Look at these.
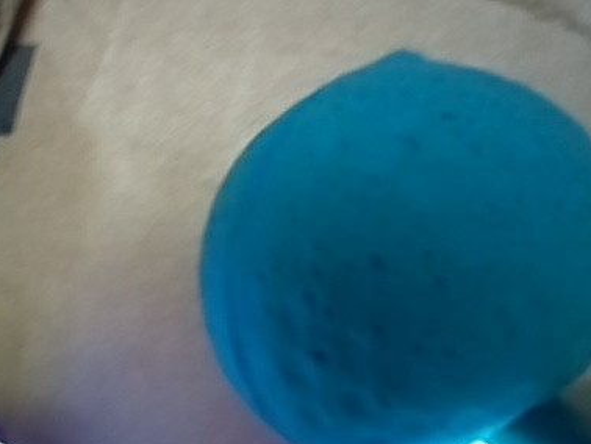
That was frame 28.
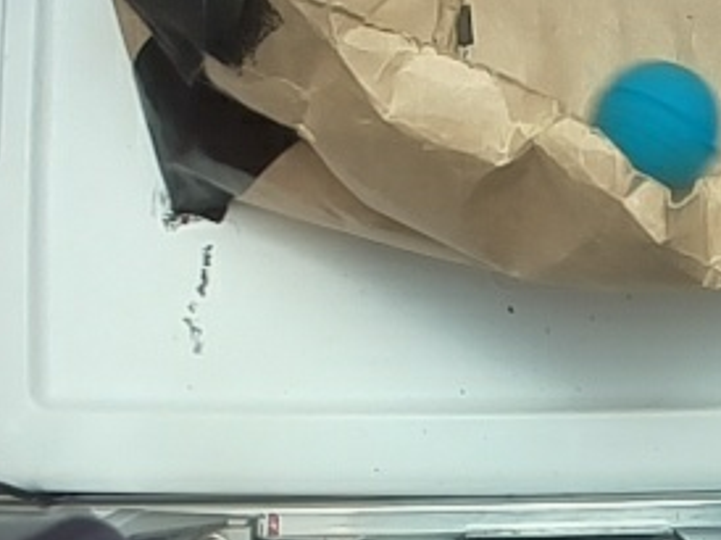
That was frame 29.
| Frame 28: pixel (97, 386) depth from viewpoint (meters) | 0.07 |
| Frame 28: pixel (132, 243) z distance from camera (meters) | 0.07 |
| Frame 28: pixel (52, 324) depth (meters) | 0.07 |
